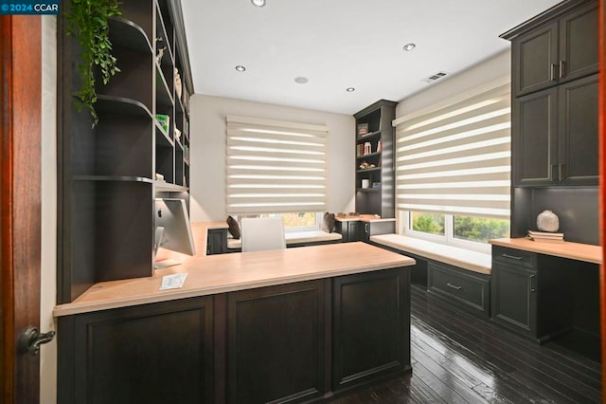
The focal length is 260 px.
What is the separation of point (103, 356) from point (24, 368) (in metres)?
0.49

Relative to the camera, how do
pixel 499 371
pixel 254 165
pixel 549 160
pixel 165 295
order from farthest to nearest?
pixel 254 165 → pixel 549 160 → pixel 499 371 → pixel 165 295

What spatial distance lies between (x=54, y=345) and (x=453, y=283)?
3.43 meters

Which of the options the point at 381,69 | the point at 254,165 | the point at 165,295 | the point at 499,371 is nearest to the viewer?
the point at 165,295

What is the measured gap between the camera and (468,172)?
3271mm

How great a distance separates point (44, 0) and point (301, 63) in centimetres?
269

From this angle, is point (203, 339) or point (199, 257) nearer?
point (203, 339)

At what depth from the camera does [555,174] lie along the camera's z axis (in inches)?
90.9

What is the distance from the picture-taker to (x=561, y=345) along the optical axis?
2.23 m

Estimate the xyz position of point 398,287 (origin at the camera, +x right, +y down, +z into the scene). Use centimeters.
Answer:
(66, 60, 178)

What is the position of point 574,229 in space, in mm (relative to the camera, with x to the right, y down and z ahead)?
(2558, 263, 2418)

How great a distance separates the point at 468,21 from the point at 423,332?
2945 mm

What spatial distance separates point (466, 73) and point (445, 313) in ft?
9.72

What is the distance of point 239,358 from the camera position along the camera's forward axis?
4.59ft

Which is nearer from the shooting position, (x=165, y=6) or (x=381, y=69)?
(x=165, y=6)

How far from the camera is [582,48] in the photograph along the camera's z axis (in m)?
2.12

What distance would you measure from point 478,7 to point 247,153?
11.1ft

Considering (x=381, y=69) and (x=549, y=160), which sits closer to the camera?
(x=549, y=160)

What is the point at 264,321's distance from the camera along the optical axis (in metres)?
1.45

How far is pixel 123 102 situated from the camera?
1.24 meters

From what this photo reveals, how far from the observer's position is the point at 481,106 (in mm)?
3107

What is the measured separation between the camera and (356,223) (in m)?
4.58

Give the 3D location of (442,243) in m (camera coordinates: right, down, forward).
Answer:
(2.07, 0.61, 3.81)
